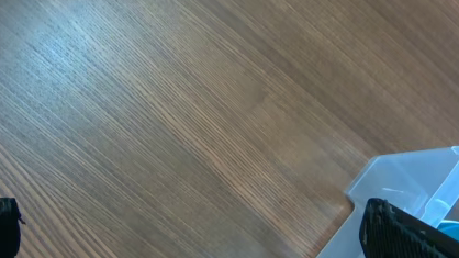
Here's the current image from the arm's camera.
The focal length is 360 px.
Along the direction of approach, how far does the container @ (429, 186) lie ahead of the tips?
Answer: Around 148 mm.
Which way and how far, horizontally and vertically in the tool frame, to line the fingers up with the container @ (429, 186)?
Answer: 188 mm to the right / 119 mm down.
